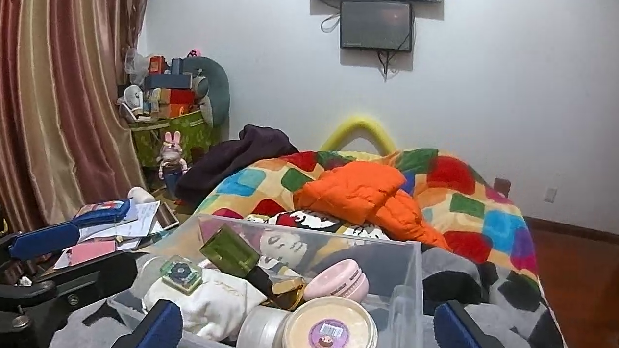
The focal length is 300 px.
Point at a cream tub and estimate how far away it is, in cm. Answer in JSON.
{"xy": [331, 335], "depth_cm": 20.4}
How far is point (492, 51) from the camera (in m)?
1.248
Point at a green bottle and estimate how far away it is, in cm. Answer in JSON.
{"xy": [230, 254], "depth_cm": 29.6}
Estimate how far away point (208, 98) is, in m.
1.743
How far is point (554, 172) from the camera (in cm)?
141.7
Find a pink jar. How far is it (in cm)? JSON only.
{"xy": [342, 280], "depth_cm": 26.2}
